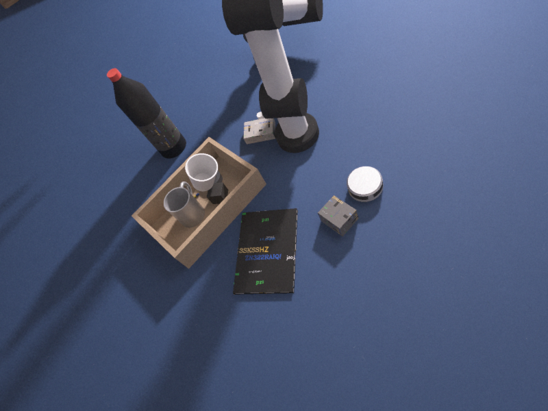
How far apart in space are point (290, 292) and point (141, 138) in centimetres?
74.2

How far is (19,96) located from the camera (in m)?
1.691

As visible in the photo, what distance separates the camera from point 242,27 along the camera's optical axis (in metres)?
0.849

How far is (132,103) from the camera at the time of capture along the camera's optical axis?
1079 mm

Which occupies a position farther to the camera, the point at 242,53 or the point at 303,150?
the point at 242,53

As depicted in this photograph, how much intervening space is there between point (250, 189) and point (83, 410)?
0.652 meters

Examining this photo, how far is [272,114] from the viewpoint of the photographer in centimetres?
104.0

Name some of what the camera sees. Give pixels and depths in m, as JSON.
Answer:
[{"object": "box", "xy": [338, 215], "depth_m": 0.971}, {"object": "book", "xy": [266, 253], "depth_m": 1.017}, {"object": "cup", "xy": [201, 171], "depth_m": 1.125}, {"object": "block", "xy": [217, 193], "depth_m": 1.105}]

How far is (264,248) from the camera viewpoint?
40.35 inches

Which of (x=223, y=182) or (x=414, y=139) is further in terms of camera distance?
(x=223, y=182)

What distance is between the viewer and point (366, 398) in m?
0.814

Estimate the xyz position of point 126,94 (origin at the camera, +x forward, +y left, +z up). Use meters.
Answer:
(1.067, 0.375, 0.283)

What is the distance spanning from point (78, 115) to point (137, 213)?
2.086 feet

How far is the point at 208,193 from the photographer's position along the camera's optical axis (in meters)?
1.114

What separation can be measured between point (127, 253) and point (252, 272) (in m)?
0.384

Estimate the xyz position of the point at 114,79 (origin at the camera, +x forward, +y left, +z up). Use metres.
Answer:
(1.041, 0.397, 0.312)

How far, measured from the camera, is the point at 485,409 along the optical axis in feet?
2.463

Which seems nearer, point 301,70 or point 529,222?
point 529,222
